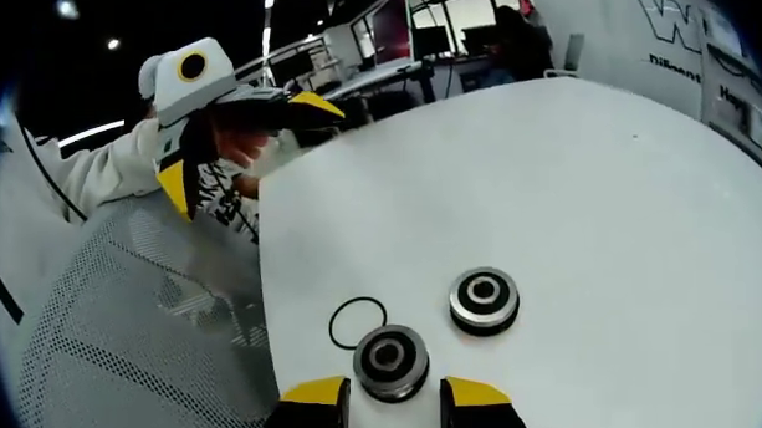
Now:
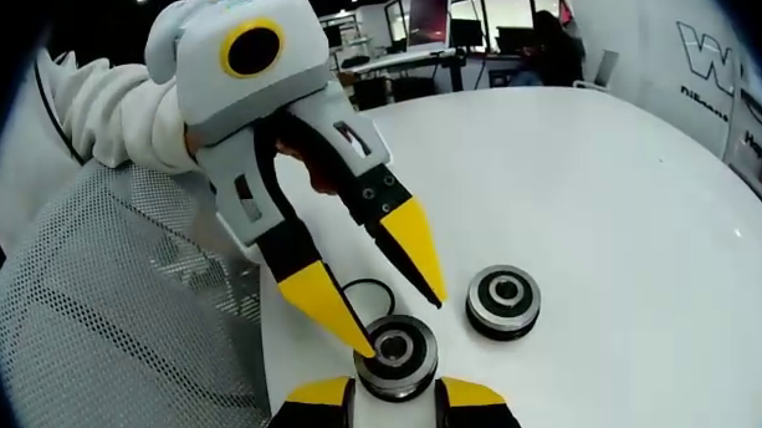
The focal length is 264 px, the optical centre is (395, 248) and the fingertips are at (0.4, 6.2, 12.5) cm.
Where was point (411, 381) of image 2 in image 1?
[405, 382]
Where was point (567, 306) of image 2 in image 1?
[547, 298]
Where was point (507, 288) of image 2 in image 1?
[484, 288]
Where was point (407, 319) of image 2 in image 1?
[396, 327]
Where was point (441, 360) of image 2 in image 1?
[432, 360]
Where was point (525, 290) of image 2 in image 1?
[501, 287]
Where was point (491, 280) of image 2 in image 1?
[469, 283]
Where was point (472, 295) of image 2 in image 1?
[453, 299]
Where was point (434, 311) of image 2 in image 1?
[419, 316]
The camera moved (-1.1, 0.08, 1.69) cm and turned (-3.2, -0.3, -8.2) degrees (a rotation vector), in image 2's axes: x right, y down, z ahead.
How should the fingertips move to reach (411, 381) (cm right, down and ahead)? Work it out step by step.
Match in image 1: (405, 382)
Lens distortion: too large to triangulate
Depth by eye ≈ 10.8 cm
Right of the camera ≈ 0.7 cm
Down from the camera ≈ 6.0 cm
Offset = (right, down, depth) - fingertips = (0.7, 6.0, 10.8) - (0.4, 6.2, 12.5) = (0.3, -0.2, -1.7) cm
Between the fingers? yes
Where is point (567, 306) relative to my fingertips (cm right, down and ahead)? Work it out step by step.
Match in image 1: (547, 298)
Lens distortion: too large to triangulate
Depth by eye ≈ 13.8 cm
Right of the camera ≈ 10.8 cm
Down from the camera ≈ 3.7 cm
Offset = (right, down, depth) - fingertips = (10.8, 3.7, 13.8) - (0.4, 6.2, 12.5) = (10.4, -2.5, 1.3) cm
Between the fingers? no
